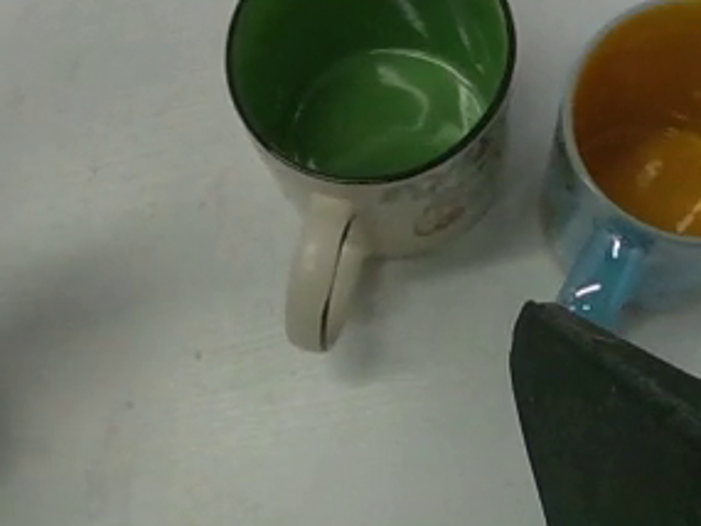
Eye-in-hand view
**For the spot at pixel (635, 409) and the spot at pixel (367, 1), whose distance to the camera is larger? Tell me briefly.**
The more distant is the spot at pixel (367, 1).

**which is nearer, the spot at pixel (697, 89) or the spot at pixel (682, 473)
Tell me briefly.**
The spot at pixel (682, 473) is closer to the camera.

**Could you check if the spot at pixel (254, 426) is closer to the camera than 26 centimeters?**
no

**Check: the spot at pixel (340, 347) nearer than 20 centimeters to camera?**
no

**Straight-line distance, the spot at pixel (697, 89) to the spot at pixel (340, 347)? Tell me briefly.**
I'd say 17.5 centimeters.

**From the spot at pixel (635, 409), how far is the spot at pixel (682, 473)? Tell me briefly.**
They're about 1.1 centimeters apart.

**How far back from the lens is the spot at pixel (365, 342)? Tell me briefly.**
Its depth is about 42.1 centimeters.

